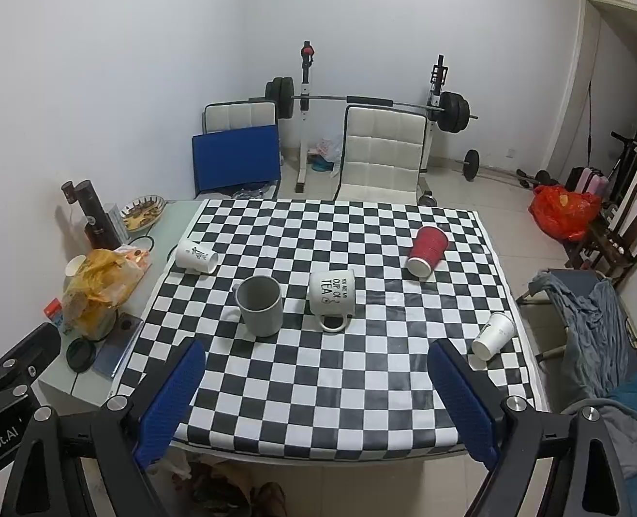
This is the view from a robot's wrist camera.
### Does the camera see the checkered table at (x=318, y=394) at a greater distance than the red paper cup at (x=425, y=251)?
no

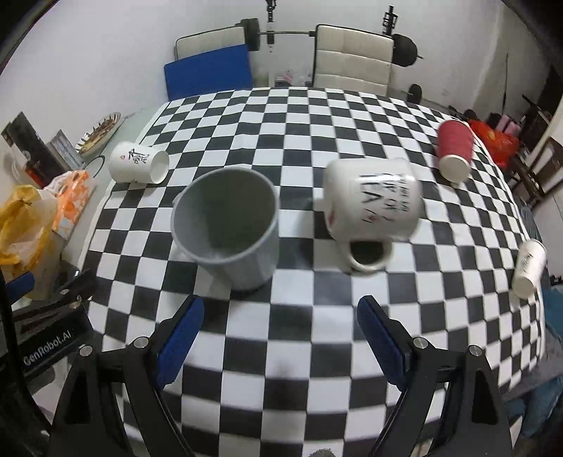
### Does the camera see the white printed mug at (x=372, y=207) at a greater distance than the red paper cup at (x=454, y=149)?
no

